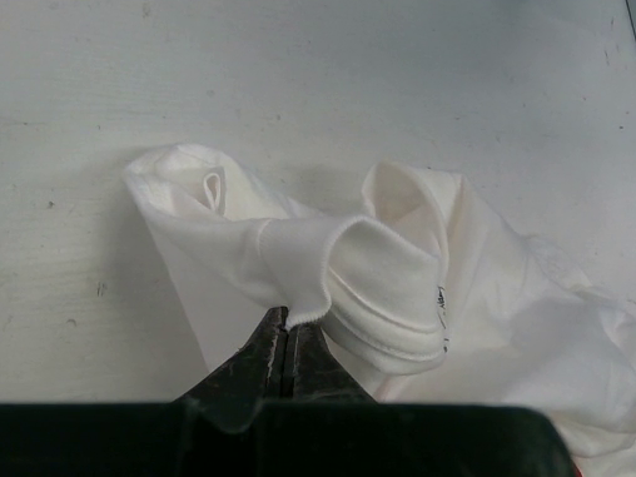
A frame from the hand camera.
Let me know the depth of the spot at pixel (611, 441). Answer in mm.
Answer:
261 millimeters.
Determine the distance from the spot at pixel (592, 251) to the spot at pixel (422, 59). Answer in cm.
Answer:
21.1 centimeters.
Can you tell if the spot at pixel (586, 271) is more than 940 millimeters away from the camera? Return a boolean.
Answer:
False
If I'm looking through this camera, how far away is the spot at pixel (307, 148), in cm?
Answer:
29.8 centimeters.
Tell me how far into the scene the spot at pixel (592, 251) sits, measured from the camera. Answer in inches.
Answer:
16.0 inches.
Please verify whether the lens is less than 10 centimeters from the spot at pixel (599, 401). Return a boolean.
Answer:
False
